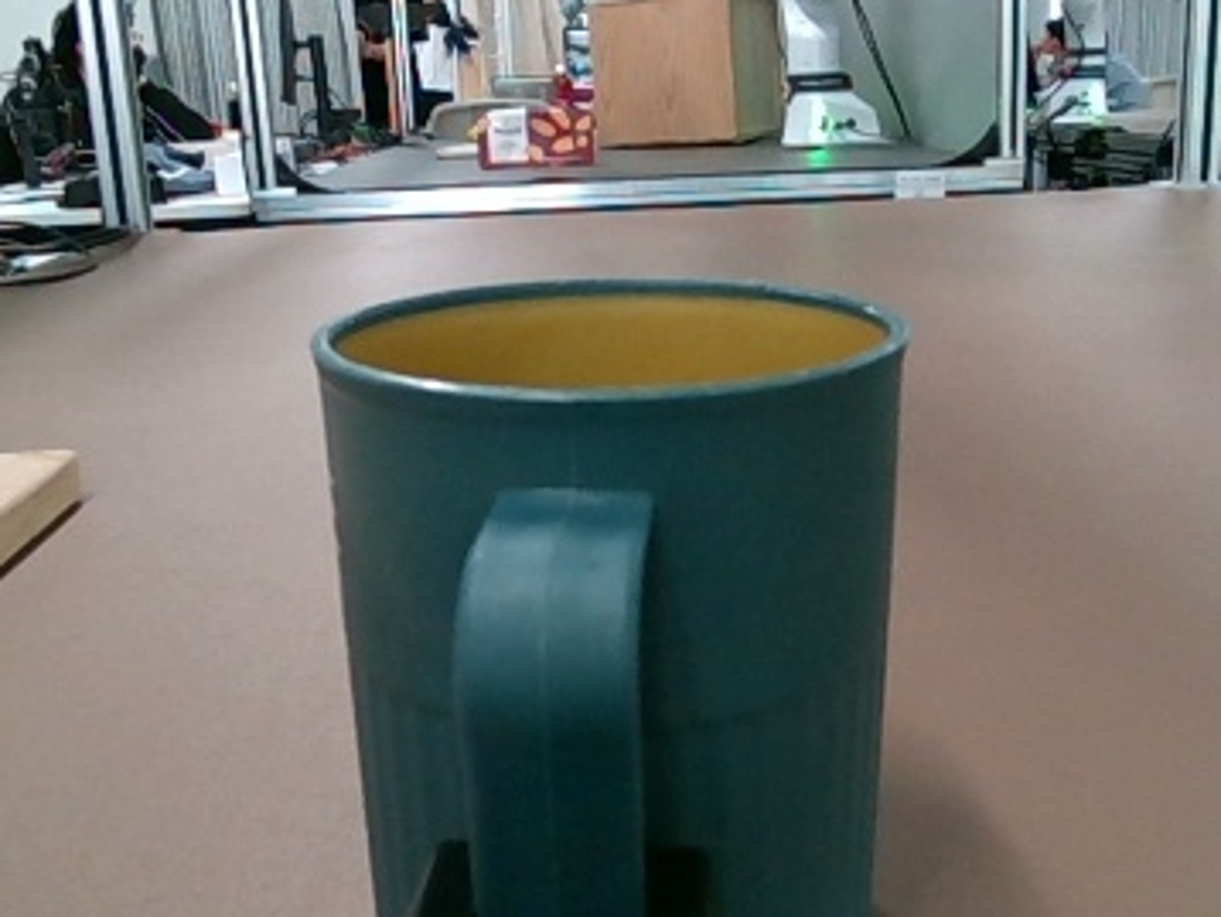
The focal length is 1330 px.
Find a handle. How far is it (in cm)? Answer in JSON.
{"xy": [547, 649], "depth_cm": 12.7}
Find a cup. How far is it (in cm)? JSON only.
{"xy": [615, 492], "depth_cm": 14.6}
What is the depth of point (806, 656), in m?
0.160
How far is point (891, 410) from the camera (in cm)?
17.0
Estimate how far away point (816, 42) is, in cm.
261.7
